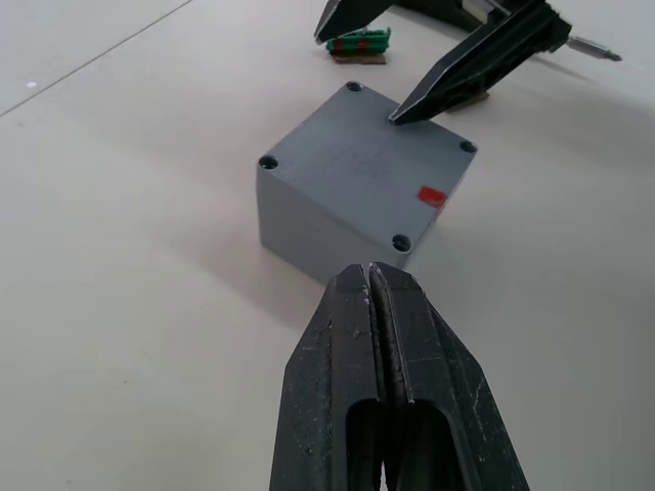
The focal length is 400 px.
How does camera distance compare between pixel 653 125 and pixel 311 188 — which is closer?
pixel 311 188

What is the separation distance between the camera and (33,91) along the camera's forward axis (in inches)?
9.71

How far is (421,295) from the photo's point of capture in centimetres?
7.5

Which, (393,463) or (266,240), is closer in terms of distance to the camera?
(393,463)

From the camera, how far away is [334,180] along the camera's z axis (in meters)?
0.16

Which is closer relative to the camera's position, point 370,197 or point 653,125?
point 370,197

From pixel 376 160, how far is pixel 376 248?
42mm

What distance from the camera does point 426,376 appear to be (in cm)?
6.1

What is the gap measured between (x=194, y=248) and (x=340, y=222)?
8.4 cm

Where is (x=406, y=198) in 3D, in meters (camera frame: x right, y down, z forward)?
(0.032, -0.018, 0.161)

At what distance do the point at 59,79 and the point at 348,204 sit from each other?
226 millimetres

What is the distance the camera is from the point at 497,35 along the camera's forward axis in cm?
17.5

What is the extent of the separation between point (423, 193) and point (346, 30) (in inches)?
4.37

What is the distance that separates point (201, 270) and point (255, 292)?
0.093 ft

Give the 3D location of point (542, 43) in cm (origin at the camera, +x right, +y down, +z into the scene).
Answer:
(10.1, -9.5, 18.6)

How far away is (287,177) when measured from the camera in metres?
0.16

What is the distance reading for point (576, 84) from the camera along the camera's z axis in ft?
1.05

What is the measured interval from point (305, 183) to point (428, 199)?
0.164 ft

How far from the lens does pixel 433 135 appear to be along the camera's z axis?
18.3 centimetres

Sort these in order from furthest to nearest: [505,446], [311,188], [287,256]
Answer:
[287,256]
[311,188]
[505,446]

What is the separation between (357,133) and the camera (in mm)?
179

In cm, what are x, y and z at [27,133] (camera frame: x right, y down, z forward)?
(-17.3, -6.4, 22.8)

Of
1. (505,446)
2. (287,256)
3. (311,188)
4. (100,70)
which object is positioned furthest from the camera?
(100,70)
